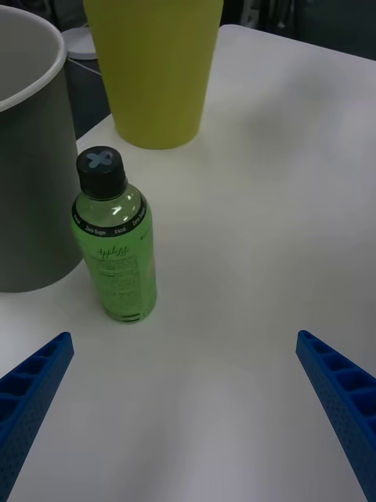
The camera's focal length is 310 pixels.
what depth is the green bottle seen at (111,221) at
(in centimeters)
21.9 cm
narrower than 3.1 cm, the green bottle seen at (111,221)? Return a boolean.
False
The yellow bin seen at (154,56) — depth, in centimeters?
40.1 cm
